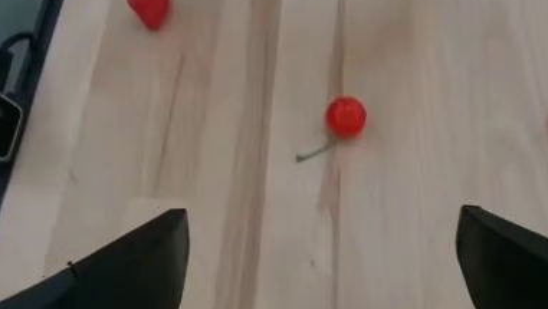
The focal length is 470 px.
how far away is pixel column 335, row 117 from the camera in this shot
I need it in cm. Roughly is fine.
29 centimeters
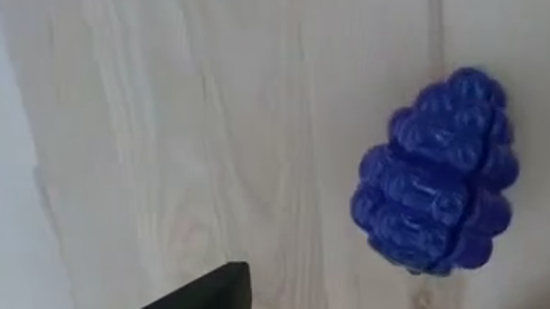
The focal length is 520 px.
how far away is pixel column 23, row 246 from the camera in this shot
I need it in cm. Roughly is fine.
29 centimeters
